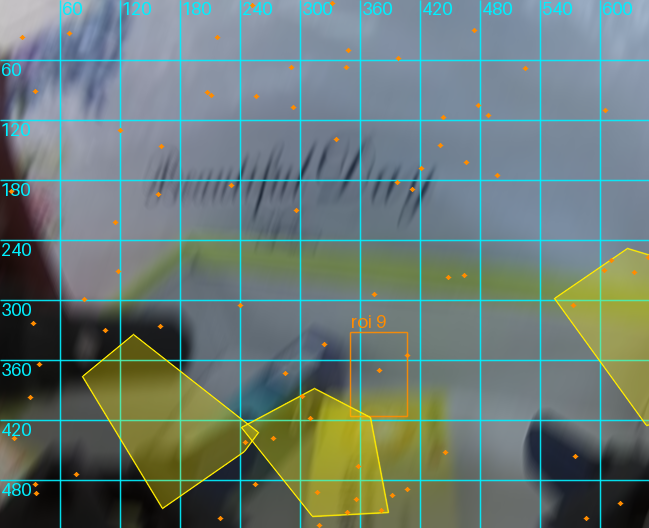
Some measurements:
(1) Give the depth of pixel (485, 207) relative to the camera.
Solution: 19.4 centimeters
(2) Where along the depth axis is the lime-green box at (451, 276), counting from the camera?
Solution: 21.0 centimeters
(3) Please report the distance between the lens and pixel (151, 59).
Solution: 22.7 centimeters
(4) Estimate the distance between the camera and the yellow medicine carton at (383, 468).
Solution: 19.4 centimeters
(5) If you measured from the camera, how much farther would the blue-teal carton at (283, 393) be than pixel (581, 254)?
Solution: 3.8 centimeters
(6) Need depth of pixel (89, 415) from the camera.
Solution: 19.4 centimeters
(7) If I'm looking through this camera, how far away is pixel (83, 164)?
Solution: 28.4 centimeters
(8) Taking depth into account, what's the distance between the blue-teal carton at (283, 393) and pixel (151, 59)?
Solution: 19.5 centimeters
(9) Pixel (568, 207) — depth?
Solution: 17.7 centimeters
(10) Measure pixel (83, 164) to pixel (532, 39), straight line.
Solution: 28.0 centimeters
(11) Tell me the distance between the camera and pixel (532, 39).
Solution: 15.4 centimeters
